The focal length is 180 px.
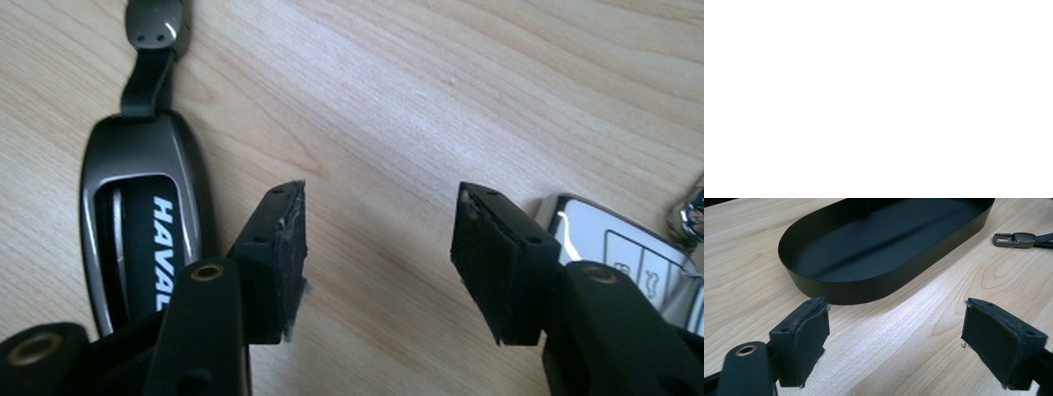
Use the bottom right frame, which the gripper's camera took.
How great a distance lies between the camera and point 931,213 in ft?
0.888

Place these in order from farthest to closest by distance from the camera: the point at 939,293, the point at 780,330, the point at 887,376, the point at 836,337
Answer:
the point at 939,293 → the point at 836,337 → the point at 887,376 → the point at 780,330

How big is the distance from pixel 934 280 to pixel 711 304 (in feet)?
0.741

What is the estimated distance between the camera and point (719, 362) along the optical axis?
139 mm

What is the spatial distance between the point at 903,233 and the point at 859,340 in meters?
0.159

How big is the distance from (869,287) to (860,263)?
0.058m

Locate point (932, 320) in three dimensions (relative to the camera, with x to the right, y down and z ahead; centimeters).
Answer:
(4.6, 2.0, 15.3)

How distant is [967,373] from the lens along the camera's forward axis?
4.89 inches

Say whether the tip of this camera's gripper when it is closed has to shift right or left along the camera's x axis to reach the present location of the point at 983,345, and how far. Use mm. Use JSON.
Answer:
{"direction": "right", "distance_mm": 38}

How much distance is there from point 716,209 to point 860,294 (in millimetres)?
368

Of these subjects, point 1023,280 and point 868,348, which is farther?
point 1023,280

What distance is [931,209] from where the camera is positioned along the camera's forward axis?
0.909 ft

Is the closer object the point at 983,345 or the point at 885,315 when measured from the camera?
the point at 983,345

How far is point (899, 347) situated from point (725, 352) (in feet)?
0.460

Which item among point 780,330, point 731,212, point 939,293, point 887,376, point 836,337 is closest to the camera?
point 780,330

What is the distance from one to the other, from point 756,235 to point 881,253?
194mm

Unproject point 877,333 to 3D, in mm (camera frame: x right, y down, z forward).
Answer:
(0, 30, 148)

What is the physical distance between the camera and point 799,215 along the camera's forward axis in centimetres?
29.4

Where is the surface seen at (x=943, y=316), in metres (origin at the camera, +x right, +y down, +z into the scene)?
(0.056, 0.017, 0.155)

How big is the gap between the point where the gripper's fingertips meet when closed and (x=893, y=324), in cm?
4.2

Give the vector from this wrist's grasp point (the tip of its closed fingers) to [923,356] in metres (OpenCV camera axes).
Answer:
(0.024, 0.037, 0.021)

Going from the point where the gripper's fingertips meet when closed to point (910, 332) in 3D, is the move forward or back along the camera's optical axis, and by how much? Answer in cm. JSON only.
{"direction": "forward", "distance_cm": 3.4}

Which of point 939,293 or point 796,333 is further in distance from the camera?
point 939,293

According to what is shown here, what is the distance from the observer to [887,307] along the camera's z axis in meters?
0.164

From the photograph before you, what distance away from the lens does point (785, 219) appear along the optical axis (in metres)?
0.288

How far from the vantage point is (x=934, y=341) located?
0.461 feet

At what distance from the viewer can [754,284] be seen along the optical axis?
0.193 meters
